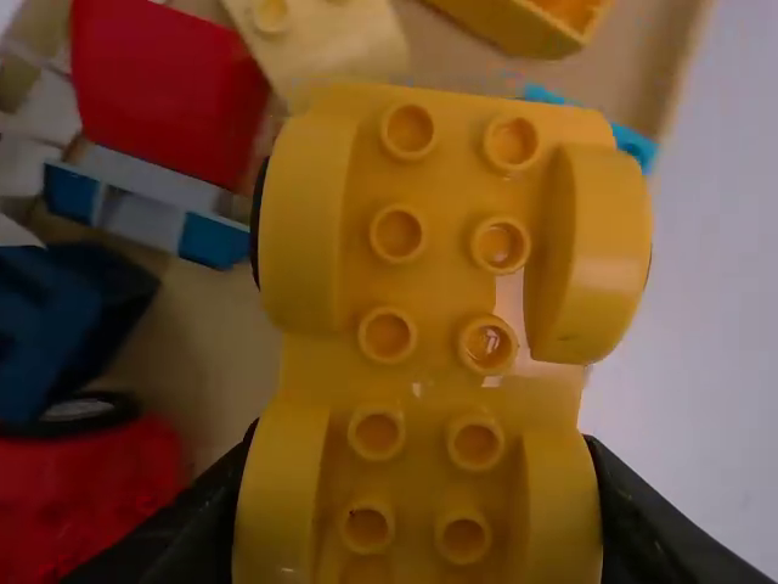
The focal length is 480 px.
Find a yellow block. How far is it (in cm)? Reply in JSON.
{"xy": [419, 455], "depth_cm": 7.4}
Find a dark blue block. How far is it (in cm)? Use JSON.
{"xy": [71, 191], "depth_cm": 11.0}
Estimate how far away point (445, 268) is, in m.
0.072
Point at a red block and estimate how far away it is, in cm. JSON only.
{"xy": [172, 90], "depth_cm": 9.8}
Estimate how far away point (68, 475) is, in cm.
10.3
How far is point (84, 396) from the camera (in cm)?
12.1
